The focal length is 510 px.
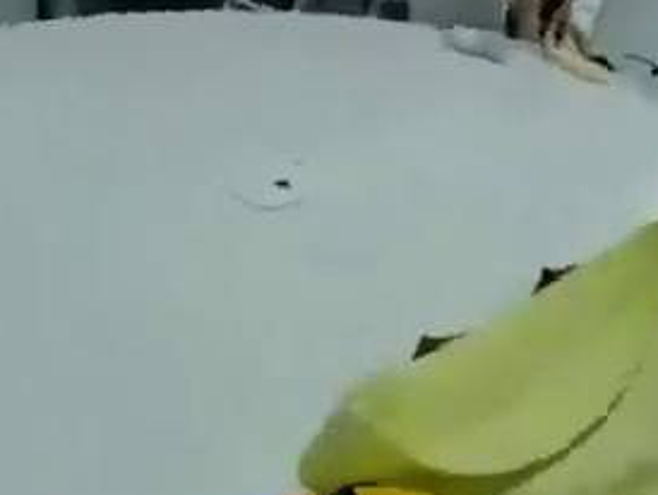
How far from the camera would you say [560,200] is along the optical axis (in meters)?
0.425

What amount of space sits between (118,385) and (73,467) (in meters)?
0.040

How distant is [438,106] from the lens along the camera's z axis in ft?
1.876

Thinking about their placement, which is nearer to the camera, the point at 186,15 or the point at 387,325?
the point at 387,325

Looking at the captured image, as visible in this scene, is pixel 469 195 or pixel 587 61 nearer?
pixel 469 195

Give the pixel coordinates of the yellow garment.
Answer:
(615, 455)

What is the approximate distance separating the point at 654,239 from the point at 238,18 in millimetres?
739

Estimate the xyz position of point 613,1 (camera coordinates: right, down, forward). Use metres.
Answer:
(2.766, -2.389, 3.956)

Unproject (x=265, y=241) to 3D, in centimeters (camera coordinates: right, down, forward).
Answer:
(-3.5, -0.3, 28.1)

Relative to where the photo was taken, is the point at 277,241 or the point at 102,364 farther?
the point at 277,241

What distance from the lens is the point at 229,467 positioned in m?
0.165

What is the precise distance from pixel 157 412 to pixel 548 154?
0.499 metres

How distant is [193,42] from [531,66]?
2.629 ft

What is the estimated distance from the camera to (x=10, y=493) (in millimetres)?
131

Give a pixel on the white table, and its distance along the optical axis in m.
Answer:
[15,311], 0.196 m

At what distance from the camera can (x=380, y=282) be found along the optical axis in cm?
27.2

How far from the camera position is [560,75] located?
1.065 m

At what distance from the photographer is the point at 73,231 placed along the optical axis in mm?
251

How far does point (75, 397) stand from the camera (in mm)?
171
